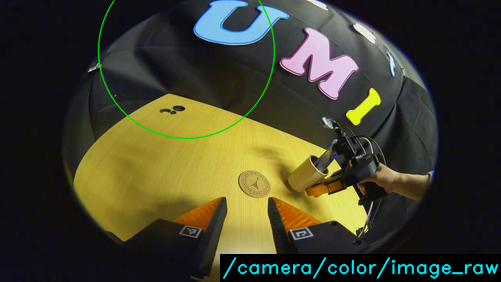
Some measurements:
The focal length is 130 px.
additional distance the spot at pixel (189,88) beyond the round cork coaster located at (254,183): 205 millimetres.
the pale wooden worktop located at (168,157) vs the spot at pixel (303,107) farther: The spot at pixel (303,107).
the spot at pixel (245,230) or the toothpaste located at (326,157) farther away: The toothpaste located at (326,157).
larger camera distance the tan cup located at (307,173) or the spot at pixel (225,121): The spot at pixel (225,121).
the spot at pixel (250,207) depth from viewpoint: 233 millimetres.
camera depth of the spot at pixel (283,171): 393 millimetres.
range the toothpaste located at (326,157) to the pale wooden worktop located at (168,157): 392 millimetres.
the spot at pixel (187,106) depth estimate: 480 millimetres.
